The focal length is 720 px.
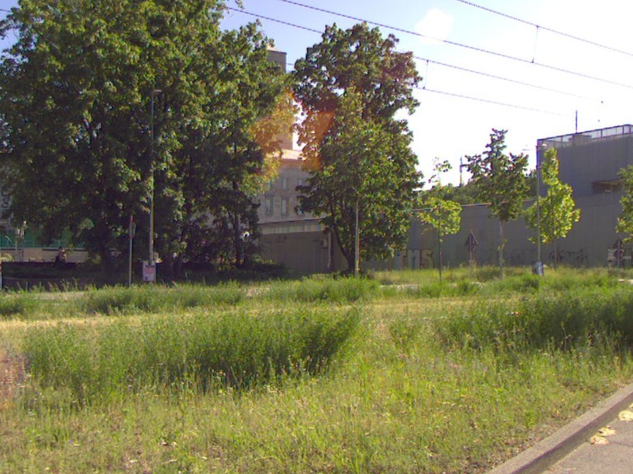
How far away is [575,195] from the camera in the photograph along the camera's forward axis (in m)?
68.9

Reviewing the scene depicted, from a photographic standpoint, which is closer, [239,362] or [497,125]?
[239,362]

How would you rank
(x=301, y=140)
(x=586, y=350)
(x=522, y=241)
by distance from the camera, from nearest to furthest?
1. (x=586, y=350)
2. (x=301, y=140)
3. (x=522, y=241)

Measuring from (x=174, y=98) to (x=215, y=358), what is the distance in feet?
89.6

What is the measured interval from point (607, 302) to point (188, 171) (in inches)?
1197

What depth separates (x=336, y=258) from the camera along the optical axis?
53476 mm

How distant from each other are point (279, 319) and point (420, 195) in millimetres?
42120

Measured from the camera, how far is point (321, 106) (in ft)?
149

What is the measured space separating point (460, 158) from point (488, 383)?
72.4 feet

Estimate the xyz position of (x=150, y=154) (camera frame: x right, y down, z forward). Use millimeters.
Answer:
(-7452, -3574, 31692)

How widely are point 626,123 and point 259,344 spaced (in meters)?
72.3

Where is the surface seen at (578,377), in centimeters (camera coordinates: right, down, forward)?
(266, 141, 817)

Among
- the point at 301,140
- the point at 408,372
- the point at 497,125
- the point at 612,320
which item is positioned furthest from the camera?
the point at 301,140

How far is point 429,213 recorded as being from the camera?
49837 millimetres

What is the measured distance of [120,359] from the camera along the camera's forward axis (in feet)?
20.7

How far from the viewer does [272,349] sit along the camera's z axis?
7.39m

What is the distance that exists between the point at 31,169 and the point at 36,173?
1214 millimetres

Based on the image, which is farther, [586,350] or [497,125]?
[497,125]

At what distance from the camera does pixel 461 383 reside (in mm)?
7199

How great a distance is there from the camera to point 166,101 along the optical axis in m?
38.7

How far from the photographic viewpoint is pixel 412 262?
57.6 meters

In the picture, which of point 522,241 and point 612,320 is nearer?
point 612,320

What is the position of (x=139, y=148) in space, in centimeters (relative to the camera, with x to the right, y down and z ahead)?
(-956, -462, 3788)
